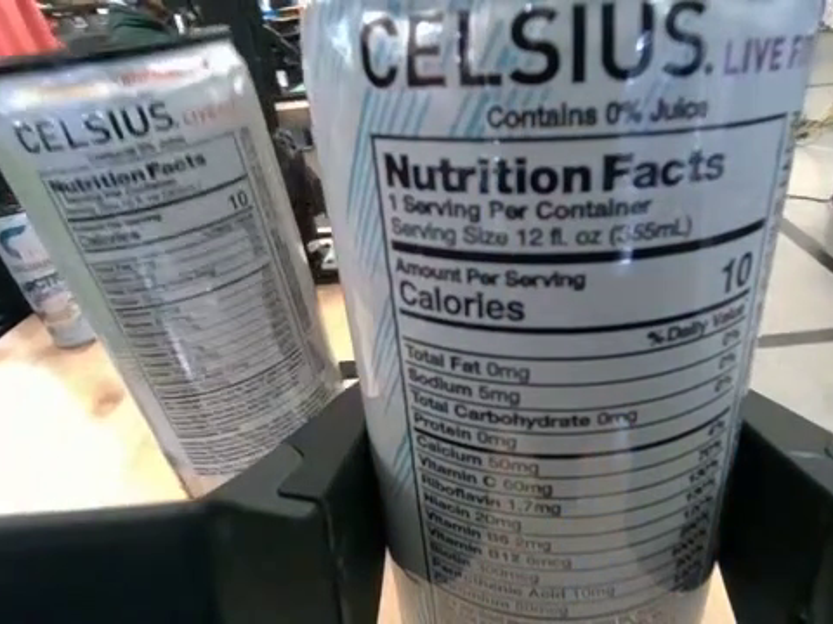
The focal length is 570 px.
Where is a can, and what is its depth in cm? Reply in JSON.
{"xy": [124, 130], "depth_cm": 11.1}
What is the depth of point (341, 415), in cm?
8.5
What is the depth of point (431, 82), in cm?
5.2
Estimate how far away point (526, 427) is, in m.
0.064
